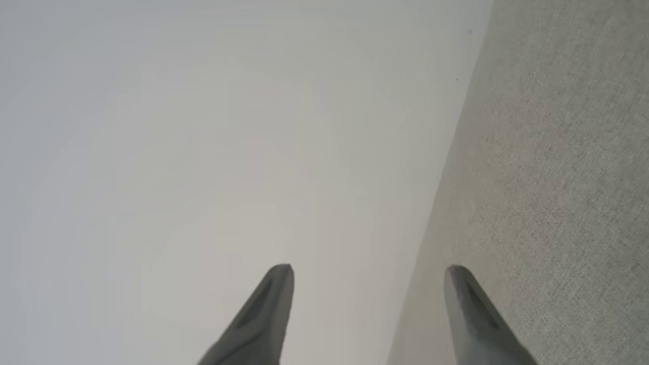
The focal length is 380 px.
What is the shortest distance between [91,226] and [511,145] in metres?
0.632

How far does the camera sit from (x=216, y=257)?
671 millimetres

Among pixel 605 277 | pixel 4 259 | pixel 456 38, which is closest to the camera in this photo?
pixel 605 277

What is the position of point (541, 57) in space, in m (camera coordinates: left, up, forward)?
(-0.129, 0.075, 0.223)

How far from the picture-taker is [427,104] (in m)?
0.565

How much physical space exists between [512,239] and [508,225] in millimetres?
11

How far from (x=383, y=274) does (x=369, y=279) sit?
0.089ft

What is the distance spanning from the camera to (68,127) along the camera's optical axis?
0.572 metres

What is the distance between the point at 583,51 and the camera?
0.183 m

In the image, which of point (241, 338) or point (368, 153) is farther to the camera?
point (368, 153)

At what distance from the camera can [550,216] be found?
0.189 meters

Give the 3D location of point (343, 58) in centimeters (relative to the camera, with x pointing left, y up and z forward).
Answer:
(-2.8, 16.9, 54.6)

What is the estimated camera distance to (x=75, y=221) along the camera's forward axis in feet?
2.073

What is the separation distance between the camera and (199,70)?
55.6 centimetres

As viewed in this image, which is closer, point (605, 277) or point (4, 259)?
point (605, 277)

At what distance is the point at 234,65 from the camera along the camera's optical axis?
0.553 m

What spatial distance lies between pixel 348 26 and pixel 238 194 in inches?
11.84

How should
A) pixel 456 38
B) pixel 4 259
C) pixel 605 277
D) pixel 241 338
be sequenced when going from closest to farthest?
1. pixel 241 338
2. pixel 605 277
3. pixel 456 38
4. pixel 4 259

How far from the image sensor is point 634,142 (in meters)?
0.144

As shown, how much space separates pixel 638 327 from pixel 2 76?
702 millimetres

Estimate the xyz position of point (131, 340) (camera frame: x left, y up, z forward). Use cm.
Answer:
(34.8, -28.6, 71.4)

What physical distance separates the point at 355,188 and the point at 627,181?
0.491 m

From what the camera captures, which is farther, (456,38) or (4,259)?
(4,259)
